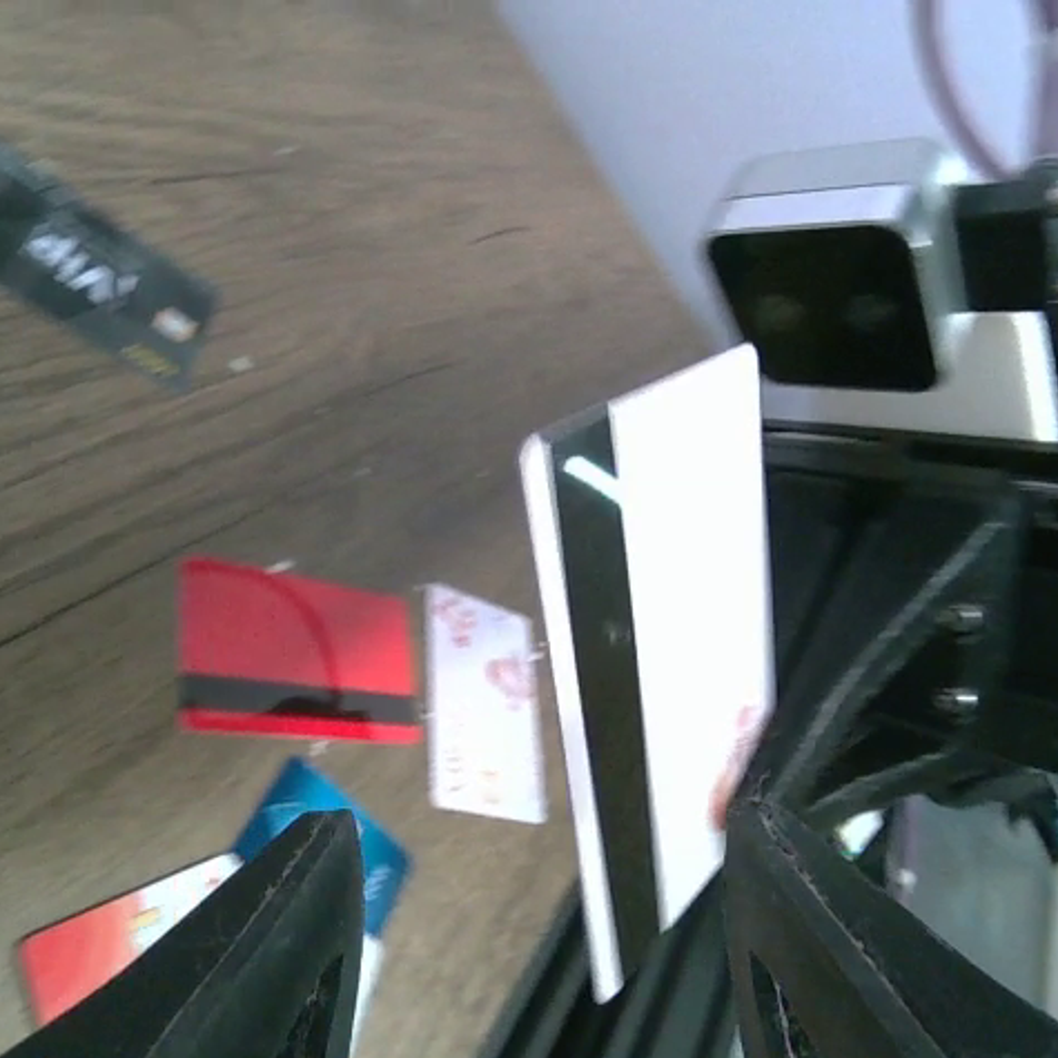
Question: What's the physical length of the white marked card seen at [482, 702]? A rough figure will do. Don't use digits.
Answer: nine centimetres

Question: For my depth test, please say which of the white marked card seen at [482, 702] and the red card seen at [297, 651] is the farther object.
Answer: the white marked card

